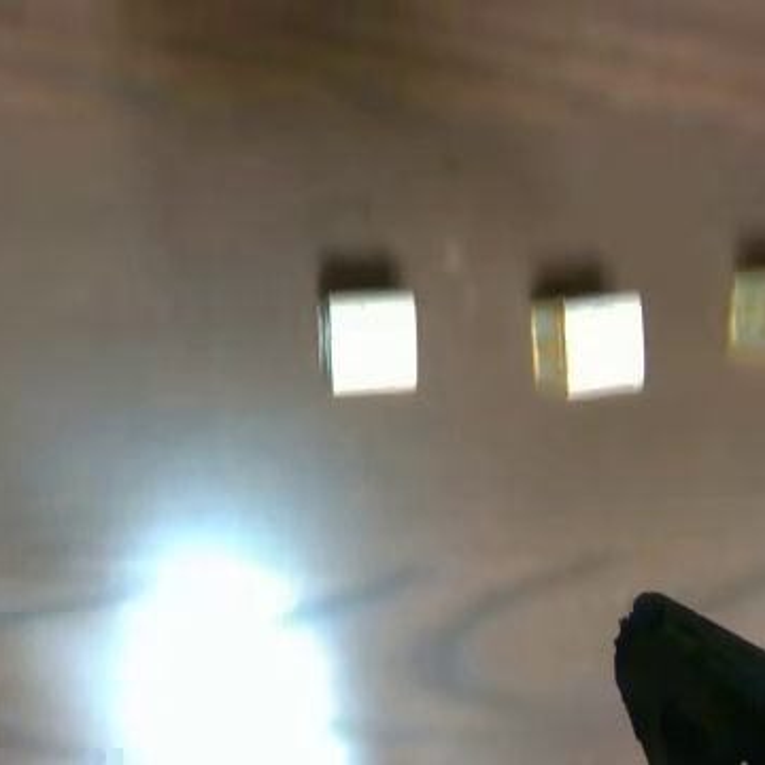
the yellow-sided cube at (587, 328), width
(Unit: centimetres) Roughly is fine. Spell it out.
four centimetres

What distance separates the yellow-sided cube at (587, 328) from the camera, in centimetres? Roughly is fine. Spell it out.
twenty-five centimetres

